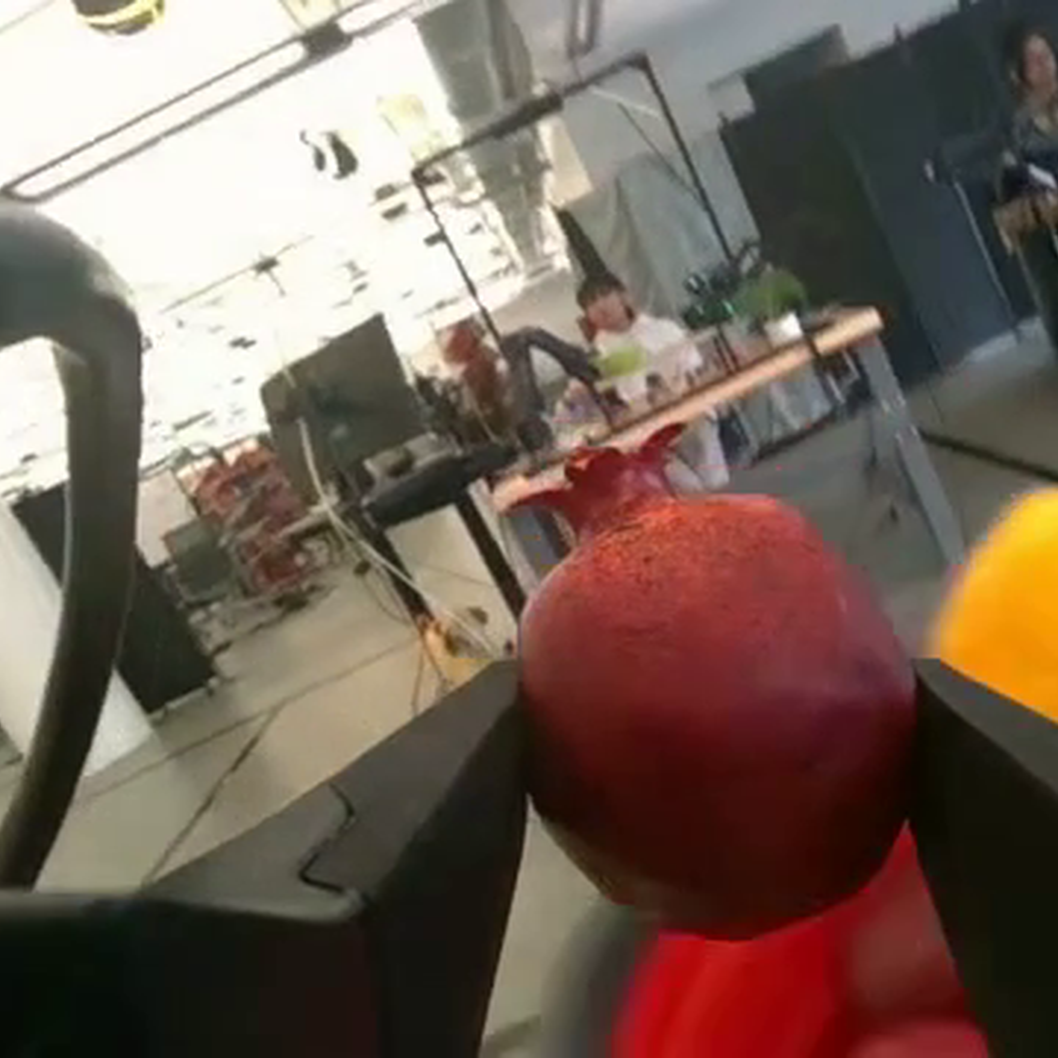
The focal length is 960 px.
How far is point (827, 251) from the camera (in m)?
4.064
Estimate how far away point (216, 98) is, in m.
3.841
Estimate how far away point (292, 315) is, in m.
4.328
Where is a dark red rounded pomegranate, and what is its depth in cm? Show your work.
Position in the image: (718, 715)
Endpoints: (717, 495), (717, 936)
Size in pixels = 936 - 495 = 441 px
Physical size ~ 4.5 cm
Distance = focal length * physical size / size in pixels = 960 * 4.5 / 441 = 9.8 cm
